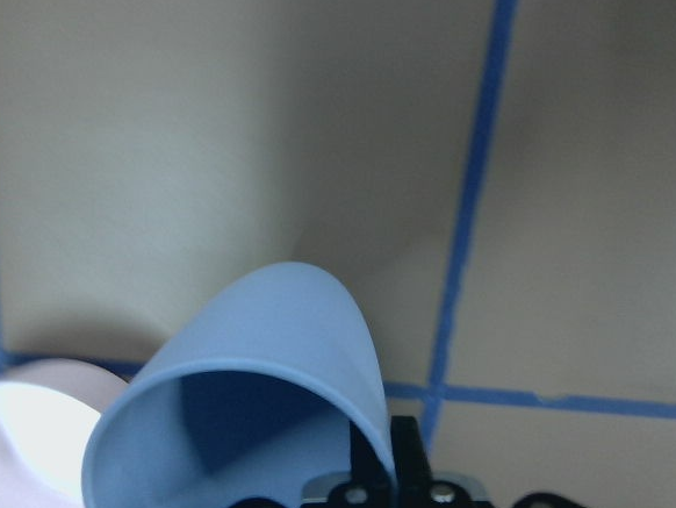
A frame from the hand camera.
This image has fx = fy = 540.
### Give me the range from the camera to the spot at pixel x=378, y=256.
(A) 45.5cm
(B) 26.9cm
B

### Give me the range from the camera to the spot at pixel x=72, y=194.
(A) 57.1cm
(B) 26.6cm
B

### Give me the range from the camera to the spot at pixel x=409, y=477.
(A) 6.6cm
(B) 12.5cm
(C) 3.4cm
B

